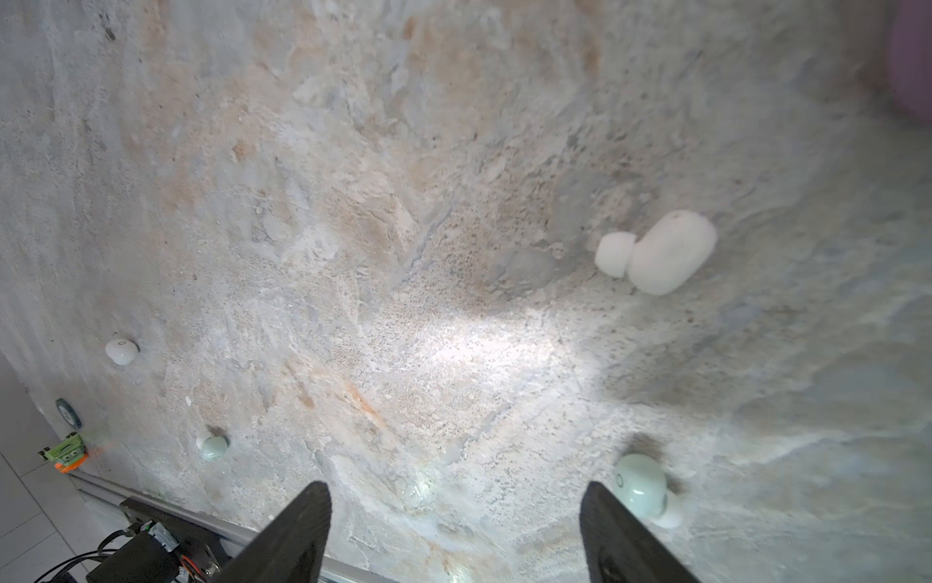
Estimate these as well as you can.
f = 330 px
Shift needed to aim at the white earbud at (656,252), excluding any forward motion (millimeters)? No need to be exact. Reply in plain English. About 53 mm to the right and 62 mm up.
Is the mint earbud at (641,487) within 30 mm of the gripper's line of approach? No.
find the forward offset of the white earbud at (656,252) from the fingertips along the gripper's pointing direction
Measure in millimeters. No need to be exact. Reply in plain English. 21 mm forward.
How far in front of the end effector tip, along its axis, is the mint earbud at (641,487) (millimeters)? No need to be exact. Reply in plain English. About 18 mm along the axis.
